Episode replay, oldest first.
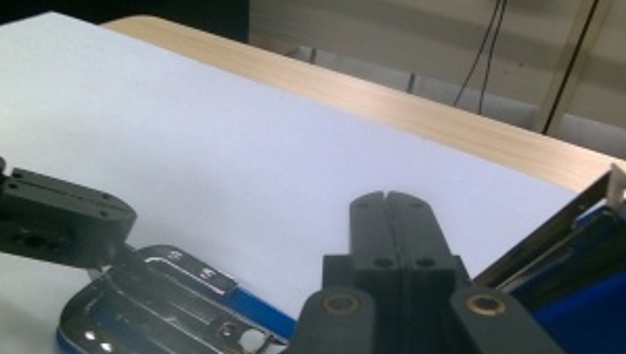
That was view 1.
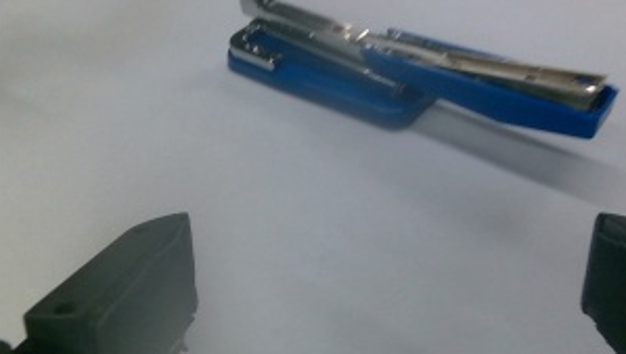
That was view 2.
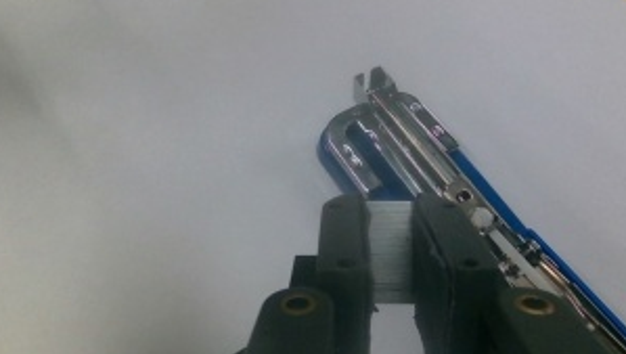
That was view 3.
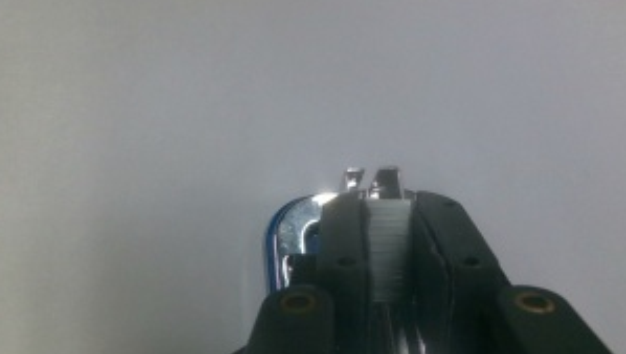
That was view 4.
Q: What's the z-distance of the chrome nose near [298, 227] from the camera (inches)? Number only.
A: 5.1
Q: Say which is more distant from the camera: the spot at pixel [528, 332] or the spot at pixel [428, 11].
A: spot at pixel [428, 11]
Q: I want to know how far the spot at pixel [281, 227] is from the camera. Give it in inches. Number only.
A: 5.2
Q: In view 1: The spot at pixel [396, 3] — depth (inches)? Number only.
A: 53.3
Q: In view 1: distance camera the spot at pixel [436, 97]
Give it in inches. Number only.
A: 56.5
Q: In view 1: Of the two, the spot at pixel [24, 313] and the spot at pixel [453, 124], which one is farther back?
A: spot at pixel [453, 124]
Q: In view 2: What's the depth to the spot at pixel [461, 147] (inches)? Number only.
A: 8.4
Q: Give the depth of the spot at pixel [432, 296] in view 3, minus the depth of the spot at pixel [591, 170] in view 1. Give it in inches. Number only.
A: -9.3
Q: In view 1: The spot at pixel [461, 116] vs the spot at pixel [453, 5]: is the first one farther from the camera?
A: no
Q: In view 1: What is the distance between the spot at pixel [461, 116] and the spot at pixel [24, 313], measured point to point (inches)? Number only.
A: 12.9
